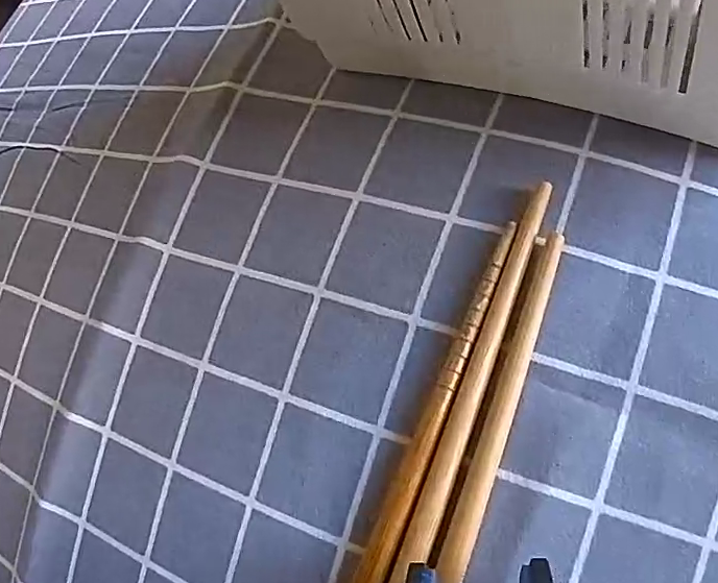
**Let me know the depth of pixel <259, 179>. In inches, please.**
7.3 inches.

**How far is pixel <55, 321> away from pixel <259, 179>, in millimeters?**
81 millimeters.

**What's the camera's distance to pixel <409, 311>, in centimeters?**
15.5 centimeters.

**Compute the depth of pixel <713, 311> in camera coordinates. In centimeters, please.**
13.1 centimeters.

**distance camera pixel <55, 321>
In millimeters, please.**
196 millimeters.

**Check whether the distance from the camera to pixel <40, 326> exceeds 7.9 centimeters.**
Yes.

